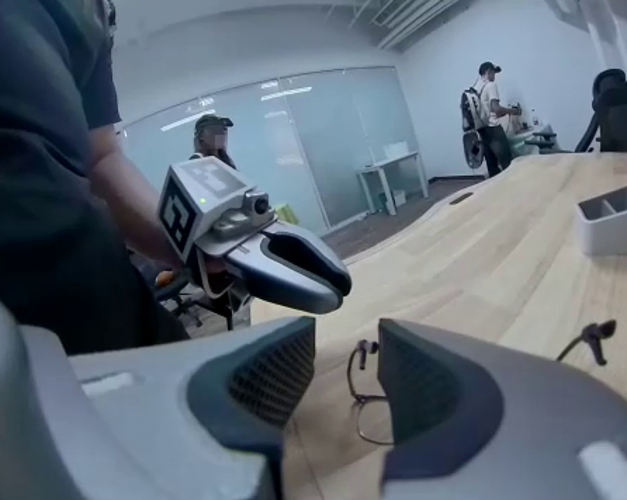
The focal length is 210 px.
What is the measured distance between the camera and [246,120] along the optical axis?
2.645 m

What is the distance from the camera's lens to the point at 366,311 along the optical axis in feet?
1.130

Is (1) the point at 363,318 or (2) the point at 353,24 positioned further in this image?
(2) the point at 353,24

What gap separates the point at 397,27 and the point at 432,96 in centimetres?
149.1

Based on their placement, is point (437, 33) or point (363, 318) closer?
point (363, 318)

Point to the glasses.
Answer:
[366,400]

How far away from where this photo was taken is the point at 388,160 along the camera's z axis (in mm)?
2971

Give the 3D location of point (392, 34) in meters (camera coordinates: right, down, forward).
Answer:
(1.349, -3.921, 2.471)

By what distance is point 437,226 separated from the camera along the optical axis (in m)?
0.498

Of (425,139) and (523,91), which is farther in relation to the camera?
(425,139)

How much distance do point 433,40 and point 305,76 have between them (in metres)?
2.482

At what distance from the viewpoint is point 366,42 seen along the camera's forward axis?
2734mm

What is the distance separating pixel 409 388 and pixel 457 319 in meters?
0.226

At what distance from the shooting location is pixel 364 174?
131.08 inches

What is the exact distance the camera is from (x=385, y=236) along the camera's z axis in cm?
252.5

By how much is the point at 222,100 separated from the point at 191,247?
10.865 feet

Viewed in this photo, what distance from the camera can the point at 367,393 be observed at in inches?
8.57

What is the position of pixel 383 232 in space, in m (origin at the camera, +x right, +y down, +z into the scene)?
(0.912, -0.217, 2.676)
